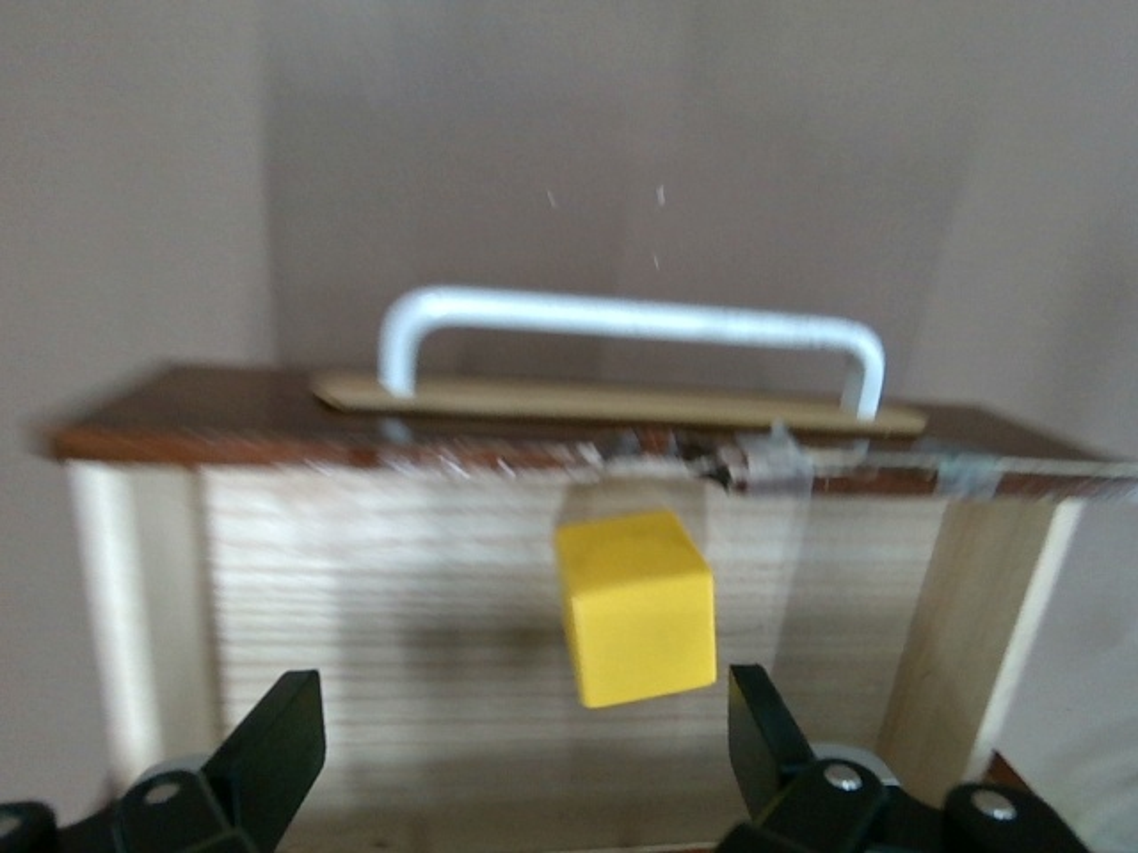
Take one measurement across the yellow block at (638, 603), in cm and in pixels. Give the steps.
Physical size: about 6.2 cm
Endpoints: (625, 516), (653, 695)
Apparent size = sqrt((653 - 625)^2 + (695 - 516)^2) = 181 px
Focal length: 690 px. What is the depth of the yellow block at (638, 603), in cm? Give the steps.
Distance = focal length * physical size / apparent size = 690 * 6.2 / 181 = 23.6 cm
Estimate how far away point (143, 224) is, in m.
0.32
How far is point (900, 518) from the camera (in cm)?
28.5
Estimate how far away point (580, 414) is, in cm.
21.1
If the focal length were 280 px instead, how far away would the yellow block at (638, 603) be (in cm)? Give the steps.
Distance = focal length * physical size / apparent size = 280 * 6.2 / 181 = 9.6 cm
